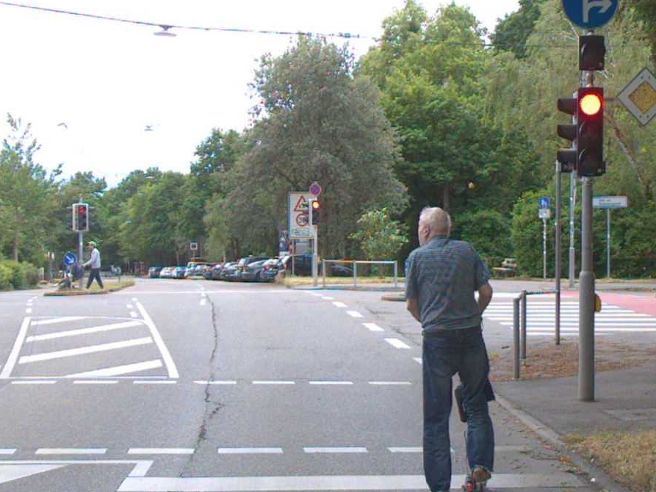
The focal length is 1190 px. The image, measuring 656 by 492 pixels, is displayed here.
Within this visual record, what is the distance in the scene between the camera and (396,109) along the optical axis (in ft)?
203

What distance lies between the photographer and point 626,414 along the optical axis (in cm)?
1092

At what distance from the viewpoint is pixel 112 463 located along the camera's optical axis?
8823mm

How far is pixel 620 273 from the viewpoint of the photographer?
4366cm

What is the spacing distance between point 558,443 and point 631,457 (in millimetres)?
1654

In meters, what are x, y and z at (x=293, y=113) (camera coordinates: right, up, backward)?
(-1.50, 5.50, -51.92)

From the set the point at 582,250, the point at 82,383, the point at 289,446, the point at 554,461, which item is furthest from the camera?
the point at 582,250

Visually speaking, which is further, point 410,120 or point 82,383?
point 410,120

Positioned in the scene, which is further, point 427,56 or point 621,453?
point 427,56

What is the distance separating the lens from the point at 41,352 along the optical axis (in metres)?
17.8

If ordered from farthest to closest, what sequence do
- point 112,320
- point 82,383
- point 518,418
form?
point 112,320 → point 82,383 → point 518,418

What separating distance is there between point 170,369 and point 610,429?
282 inches

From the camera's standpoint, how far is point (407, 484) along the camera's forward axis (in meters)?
8.15

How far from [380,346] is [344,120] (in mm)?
33318

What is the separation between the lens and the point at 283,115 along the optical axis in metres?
51.7

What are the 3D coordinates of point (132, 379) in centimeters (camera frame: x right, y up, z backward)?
(-235, -153, -1438)

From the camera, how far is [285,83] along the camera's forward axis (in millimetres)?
54274

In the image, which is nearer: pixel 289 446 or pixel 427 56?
pixel 289 446

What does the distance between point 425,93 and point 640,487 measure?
55137 millimetres

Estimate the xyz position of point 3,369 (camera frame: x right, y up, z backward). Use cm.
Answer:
(-426, -154, -1577)

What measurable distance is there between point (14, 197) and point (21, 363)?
47.5 m

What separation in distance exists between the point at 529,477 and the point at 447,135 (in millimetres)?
54810

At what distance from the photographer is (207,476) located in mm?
8418
